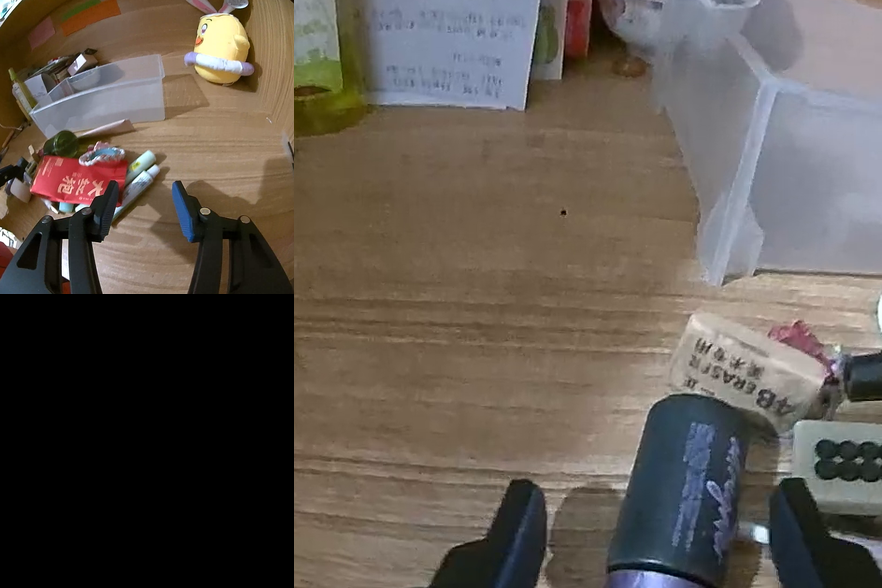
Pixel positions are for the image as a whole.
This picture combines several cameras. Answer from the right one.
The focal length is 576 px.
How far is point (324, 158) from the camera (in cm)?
21.3
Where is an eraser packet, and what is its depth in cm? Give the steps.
Position in the image: (743, 378)
Edge pixels: (678, 342), (826, 408)
Span in pixels = √((826 - 678)² + (408 - 342)²) = 162 px
True span ≈ 4.6 cm
Distance = focal length · true span / span in pixels = 576 · 4.6 / 162 = 16.4 cm
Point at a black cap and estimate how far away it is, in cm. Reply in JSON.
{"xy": [682, 490], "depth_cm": 11.3}
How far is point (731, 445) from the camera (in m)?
0.124
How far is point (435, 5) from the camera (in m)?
0.209
